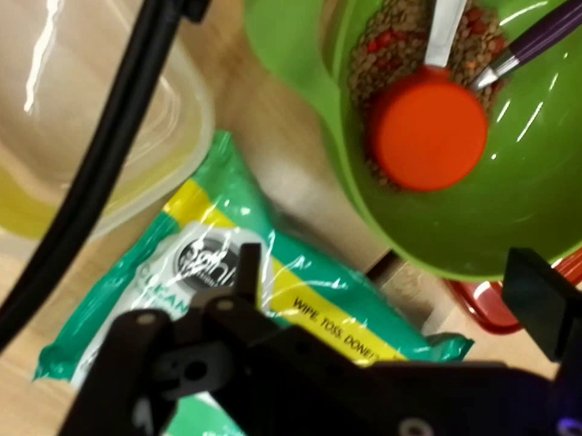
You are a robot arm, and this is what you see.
the spot at pixel (224, 49) camera depth	25 centimetres
more distant: the spot at pixel (318, 87) or the spot at pixel (216, 166)	the spot at pixel (216, 166)
line length the spot at pixel (318, 87) to the spot at pixel (216, 166)	8 centimetres
nearer to lens (the spot at pixel (200, 274) / the spot at pixel (259, 313))	the spot at pixel (259, 313)
the spot at pixel (351, 218) depth estimate	30 centimetres
est. distance the spot at pixel (200, 274) to the spot at pixel (224, 49)	13 centimetres
the spot at pixel (351, 218) distance from the spot at pixel (377, 353)	9 centimetres
